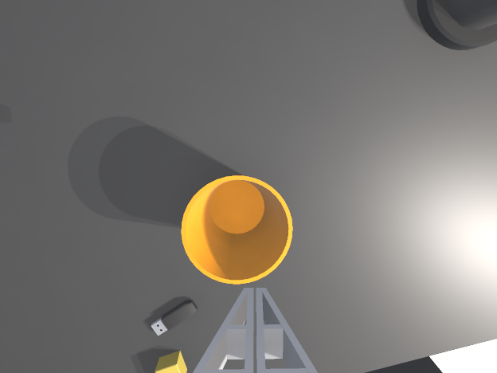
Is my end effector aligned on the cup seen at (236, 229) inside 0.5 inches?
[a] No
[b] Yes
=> [a]
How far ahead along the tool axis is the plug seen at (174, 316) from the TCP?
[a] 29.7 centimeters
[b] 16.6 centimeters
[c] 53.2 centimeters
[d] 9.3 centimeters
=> [b]
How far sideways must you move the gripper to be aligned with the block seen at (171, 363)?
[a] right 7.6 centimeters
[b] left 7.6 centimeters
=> [b]
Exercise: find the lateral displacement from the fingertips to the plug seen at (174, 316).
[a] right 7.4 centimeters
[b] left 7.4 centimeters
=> [b]
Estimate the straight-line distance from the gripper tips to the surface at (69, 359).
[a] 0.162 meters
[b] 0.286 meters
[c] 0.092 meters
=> [b]
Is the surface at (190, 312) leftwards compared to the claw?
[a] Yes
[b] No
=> [a]
